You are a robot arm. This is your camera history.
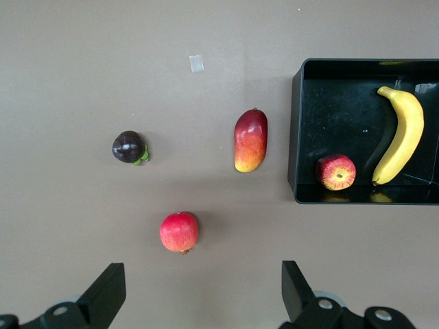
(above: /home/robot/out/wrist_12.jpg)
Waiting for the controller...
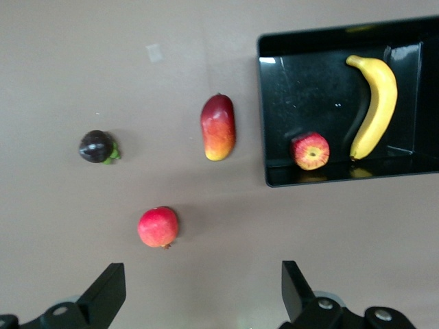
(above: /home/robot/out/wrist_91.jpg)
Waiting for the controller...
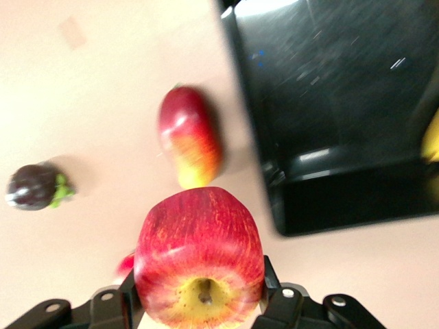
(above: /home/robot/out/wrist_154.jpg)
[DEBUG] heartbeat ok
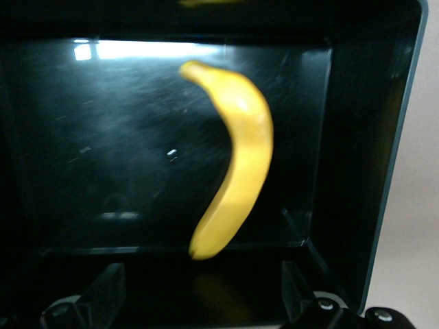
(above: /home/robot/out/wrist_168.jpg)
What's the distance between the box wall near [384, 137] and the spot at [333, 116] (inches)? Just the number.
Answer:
3
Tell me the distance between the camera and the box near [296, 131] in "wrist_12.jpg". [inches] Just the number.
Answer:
18
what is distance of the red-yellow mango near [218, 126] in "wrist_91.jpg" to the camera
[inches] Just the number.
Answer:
18
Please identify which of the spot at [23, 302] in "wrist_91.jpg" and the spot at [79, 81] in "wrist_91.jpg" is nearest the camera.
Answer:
spot at [79, 81] in "wrist_91.jpg"
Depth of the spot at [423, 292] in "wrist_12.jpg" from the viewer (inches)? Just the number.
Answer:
24
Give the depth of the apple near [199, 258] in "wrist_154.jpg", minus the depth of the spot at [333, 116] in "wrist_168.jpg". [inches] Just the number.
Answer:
-5
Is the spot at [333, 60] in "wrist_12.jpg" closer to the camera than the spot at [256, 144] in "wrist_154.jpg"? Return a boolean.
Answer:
False
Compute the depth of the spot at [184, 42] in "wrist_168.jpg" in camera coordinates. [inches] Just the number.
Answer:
9
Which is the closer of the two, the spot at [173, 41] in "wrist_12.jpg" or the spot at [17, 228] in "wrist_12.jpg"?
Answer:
spot at [173, 41] in "wrist_12.jpg"
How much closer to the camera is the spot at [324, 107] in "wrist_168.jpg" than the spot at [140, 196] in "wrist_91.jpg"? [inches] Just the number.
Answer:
12
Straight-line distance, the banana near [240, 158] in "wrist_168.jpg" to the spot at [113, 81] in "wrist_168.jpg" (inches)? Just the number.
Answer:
5
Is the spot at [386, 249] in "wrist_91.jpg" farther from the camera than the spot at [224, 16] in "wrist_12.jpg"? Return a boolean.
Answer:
True
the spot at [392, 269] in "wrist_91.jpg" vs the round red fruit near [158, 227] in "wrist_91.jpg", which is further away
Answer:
spot at [392, 269] in "wrist_91.jpg"
